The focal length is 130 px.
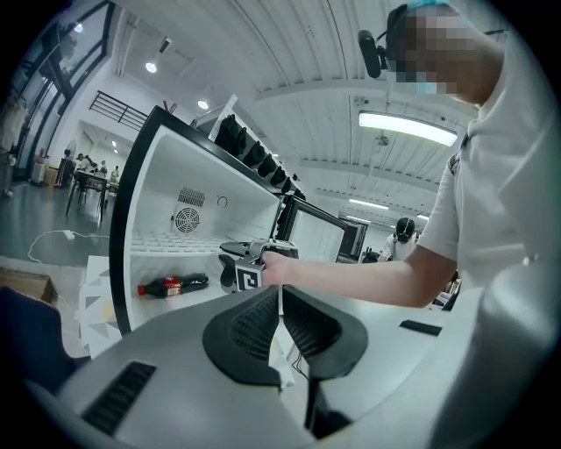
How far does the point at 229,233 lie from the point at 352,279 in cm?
46.0

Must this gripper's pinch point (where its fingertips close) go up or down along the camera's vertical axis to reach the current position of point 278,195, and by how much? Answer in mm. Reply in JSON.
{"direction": "up", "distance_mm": 145}

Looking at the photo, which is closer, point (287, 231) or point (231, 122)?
point (287, 231)

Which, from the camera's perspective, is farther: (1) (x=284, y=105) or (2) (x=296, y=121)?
(2) (x=296, y=121)

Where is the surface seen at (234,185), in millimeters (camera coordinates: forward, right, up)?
(355, -131, 108)

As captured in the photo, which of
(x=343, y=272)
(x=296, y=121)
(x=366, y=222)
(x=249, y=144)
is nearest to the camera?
(x=343, y=272)

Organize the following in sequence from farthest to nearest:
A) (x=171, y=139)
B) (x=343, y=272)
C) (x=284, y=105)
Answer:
(x=284, y=105) → (x=343, y=272) → (x=171, y=139)

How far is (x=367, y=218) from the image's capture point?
4139mm

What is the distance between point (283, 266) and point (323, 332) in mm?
158

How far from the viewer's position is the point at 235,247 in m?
0.299

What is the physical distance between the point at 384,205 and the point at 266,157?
4159 millimetres

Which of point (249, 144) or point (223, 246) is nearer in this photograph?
point (223, 246)

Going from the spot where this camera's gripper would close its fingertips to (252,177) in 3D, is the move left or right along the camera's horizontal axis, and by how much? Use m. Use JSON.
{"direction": "left", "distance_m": 0.077}

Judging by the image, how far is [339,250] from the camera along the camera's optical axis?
64.5 cm

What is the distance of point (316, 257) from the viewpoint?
551mm

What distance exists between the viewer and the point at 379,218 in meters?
3.947

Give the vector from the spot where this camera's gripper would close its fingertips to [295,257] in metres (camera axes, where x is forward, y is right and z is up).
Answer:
(0.162, 0.024, -0.018)

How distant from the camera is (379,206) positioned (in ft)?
11.999

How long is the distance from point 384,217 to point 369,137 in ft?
10.413

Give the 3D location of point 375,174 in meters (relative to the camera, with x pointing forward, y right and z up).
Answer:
(2.530, 2.155, 1.129)

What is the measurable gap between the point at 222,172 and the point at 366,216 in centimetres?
498.0

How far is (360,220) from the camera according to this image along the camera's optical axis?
4.330m

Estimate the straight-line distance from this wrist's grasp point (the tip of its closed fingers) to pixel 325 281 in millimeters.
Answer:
118

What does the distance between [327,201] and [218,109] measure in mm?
4085

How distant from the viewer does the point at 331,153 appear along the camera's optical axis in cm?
266.9

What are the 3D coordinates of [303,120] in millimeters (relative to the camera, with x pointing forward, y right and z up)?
(1920, 395, 1773)

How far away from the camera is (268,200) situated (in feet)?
1.424
